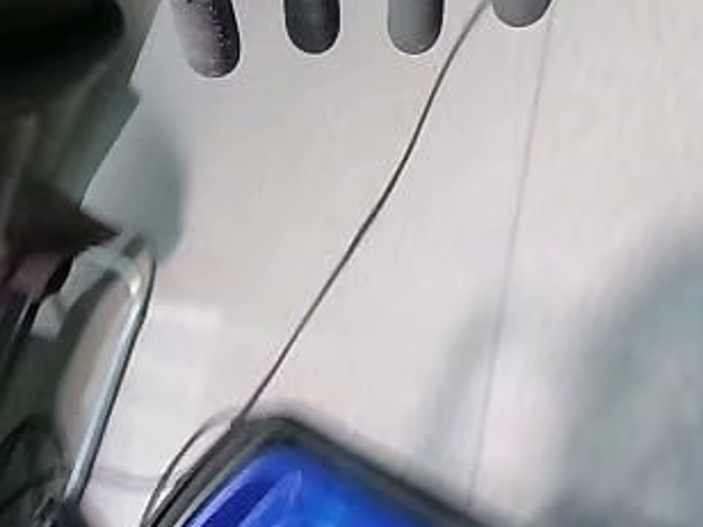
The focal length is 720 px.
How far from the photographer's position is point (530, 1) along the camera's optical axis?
169mm

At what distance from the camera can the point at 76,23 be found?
6.0cm

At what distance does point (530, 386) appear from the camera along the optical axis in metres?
0.615

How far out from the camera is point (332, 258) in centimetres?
84.7

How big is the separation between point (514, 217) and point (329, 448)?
0.434 meters

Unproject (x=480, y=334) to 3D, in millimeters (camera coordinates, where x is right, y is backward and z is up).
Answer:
(122, -679, -66)

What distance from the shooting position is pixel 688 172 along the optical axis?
0.573m

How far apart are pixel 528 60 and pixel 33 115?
75.0 centimetres

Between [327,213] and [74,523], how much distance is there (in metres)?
0.523

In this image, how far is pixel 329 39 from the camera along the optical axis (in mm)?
196

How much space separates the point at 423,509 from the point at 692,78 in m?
0.483

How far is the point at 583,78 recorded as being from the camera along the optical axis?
2.235ft

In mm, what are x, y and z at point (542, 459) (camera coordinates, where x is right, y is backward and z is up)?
(153, -585, -157)

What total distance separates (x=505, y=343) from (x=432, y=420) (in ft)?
0.344

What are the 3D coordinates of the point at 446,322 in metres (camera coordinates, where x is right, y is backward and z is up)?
(0.094, -0.716, -0.059)

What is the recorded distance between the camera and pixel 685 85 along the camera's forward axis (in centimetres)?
59.6

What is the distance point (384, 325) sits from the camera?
0.772 m
